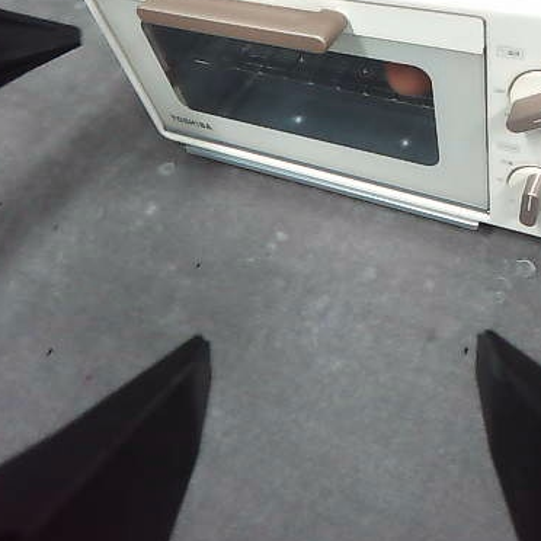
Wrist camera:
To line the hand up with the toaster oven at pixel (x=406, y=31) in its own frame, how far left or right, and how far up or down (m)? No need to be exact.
0.03 m right / 0.03 m up
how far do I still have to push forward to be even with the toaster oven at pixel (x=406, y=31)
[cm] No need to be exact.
26 cm
